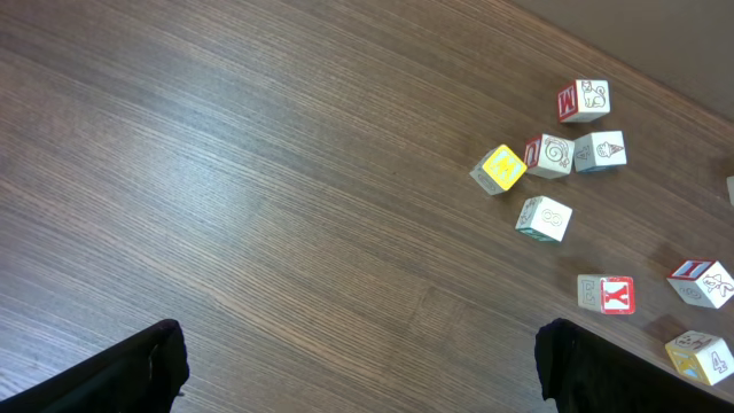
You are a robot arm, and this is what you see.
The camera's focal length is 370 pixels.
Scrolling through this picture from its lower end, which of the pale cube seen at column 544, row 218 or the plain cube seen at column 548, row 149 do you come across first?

The pale cube

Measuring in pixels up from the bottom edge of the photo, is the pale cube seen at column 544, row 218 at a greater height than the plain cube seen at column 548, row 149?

No

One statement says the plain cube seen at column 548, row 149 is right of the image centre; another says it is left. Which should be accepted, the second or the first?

The first

